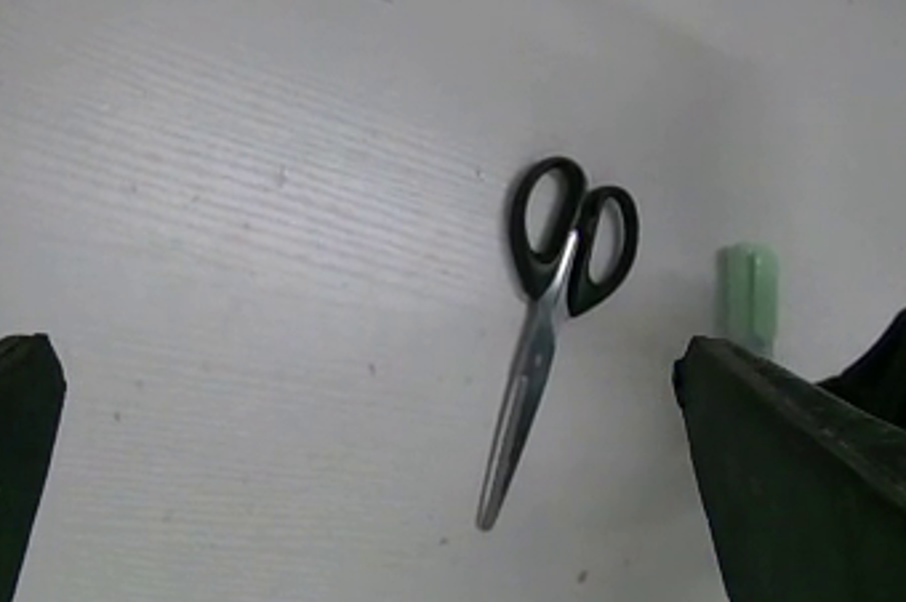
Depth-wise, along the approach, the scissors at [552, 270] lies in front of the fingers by 186 millimetres.
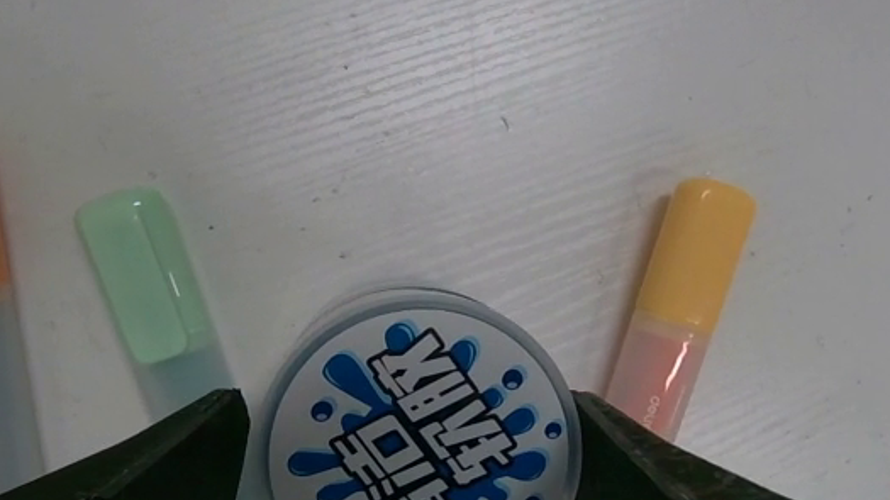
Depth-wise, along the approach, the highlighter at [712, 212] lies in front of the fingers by 58 millimetres.
